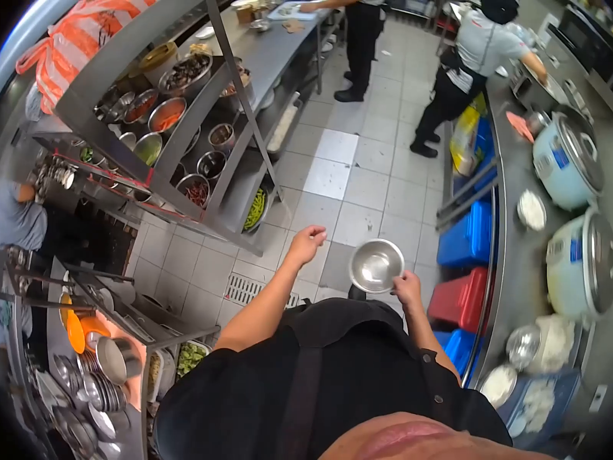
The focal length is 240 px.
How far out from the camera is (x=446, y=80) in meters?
1.007

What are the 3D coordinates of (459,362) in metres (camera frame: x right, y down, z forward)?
(0.664, 0.599, 0.757)

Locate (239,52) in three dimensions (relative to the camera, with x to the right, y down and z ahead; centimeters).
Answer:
(-44.7, -111.8, 113.3)

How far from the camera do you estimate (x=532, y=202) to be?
23.27 inches

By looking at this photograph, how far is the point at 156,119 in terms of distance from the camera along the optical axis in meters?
0.499

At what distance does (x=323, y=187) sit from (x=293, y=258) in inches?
46.71

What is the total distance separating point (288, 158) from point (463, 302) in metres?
1.487

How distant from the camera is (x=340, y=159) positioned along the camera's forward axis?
66.56 inches

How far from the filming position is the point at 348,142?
1.729 m

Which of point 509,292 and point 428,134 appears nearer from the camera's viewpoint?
point 509,292

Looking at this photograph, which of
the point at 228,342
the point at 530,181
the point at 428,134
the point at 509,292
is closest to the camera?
the point at 228,342

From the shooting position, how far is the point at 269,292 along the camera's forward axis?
49.6cm

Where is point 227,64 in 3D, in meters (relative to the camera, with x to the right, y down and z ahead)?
(-0.243, -0.486, 0.542)

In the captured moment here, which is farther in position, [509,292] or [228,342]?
[509,292]

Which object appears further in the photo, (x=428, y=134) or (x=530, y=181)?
(x=428, y=134)

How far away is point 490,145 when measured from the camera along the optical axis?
1.152 metres

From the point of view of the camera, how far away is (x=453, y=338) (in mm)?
839

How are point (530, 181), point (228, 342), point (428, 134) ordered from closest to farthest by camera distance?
point (228, 342) → point (530, 181) → point (428, 134)

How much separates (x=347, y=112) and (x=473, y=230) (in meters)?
1.428

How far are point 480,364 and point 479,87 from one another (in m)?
1.385

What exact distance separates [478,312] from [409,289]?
63.2 cm

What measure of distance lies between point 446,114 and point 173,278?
233.7 centimetres

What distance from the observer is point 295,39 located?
3.415ft
